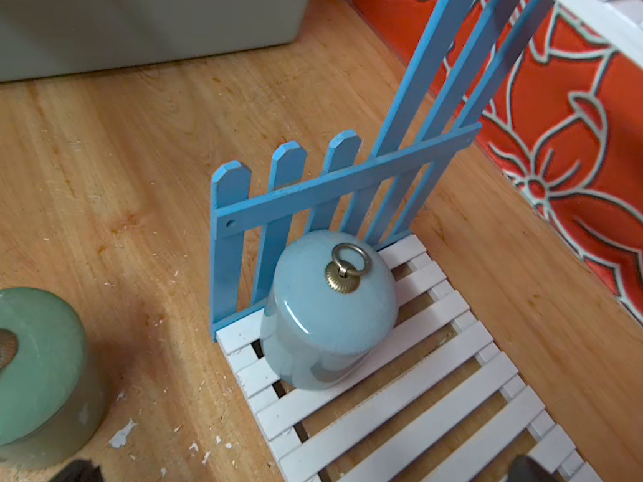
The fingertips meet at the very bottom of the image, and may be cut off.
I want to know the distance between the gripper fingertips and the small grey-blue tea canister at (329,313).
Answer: Around 15.3 cm.
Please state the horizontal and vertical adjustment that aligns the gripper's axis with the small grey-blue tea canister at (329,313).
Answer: Right 1.5 cm and down 5.7 cm.
